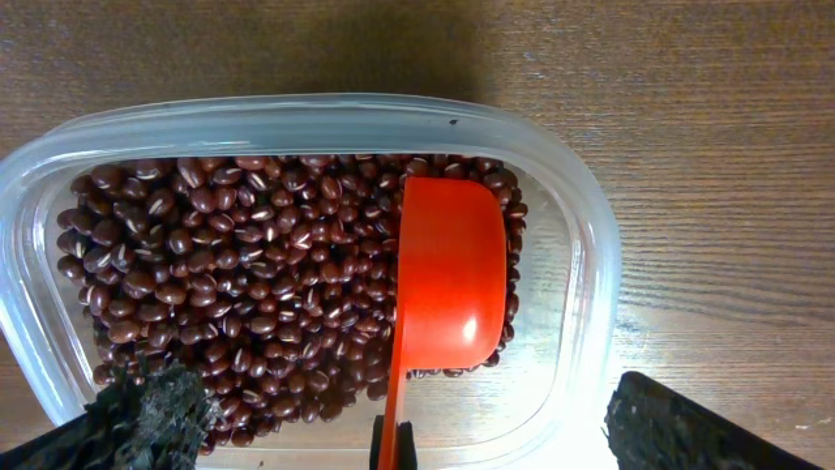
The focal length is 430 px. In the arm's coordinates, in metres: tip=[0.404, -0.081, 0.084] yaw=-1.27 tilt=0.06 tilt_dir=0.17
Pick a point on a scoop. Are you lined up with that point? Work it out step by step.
Scoop: at (450, 260)
Where the gripper would land: (413, 339)
Error right in the image: about 0.010 m
Error up in the image: about 0.021 m
Image right, in the arm's axes = (cos(yaw), sin(yaw)) = (cos(-1.27), sin(-1.27)) = (0.296, -0.955)
Image up, in the arm's axes = (-sin(yaw), cos(yaw)) = (0.955, 0.296)
Move = error right * image right + error up * image up = 0.010 * (0.296, -0.955) + 0.021 * (0.955, 0.296) = (0.023, -0.003) m
New position = tip + move = (0.404, -0.081) + (0.023, -0.003) = (0.427, -0.084) m
Distance to move = sqrt(0.023^2 + (-0.003)^2) = 0.023 m
Lined up (within 0.02 m)? 0.023 >= 0.02, so no
